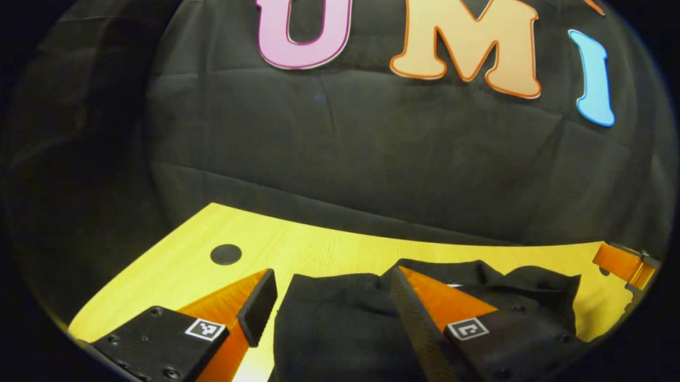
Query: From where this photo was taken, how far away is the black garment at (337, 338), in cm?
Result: 19.6
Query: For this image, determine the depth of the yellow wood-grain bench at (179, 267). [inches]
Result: 10.3
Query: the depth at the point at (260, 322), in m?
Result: 0.097
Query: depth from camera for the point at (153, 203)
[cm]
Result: 64.1
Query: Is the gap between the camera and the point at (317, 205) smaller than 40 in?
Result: Yes
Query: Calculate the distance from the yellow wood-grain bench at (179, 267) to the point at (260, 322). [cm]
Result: 26.1
